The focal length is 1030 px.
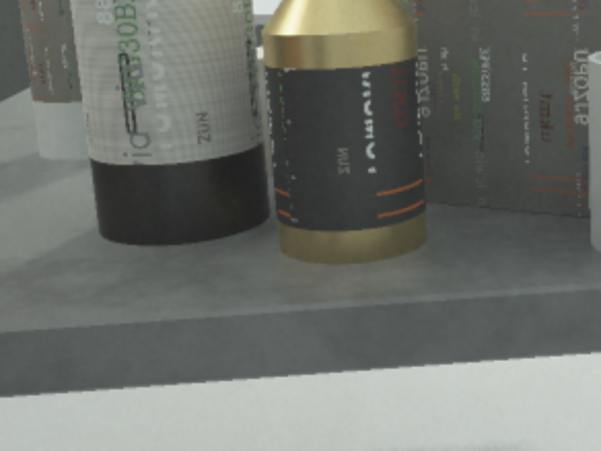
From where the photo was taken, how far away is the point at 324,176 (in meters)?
0.443

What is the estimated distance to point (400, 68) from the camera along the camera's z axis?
0.438 m

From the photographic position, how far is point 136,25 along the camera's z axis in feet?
1.557

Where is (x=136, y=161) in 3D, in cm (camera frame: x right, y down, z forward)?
(-7.7, -3.0, 49.4)

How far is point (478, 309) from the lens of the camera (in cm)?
40.5

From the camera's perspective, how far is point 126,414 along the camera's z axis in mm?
1845

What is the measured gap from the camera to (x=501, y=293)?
1.326 feet

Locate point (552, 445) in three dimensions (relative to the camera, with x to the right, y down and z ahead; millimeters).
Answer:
(391, 342, 1593)

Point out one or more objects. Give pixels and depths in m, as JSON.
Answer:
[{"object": "box", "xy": [521, 31], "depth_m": 0.482}, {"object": "bottle", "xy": [344, 110], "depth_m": 0.433}]

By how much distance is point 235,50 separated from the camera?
1.623ft

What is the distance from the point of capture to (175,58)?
479mm
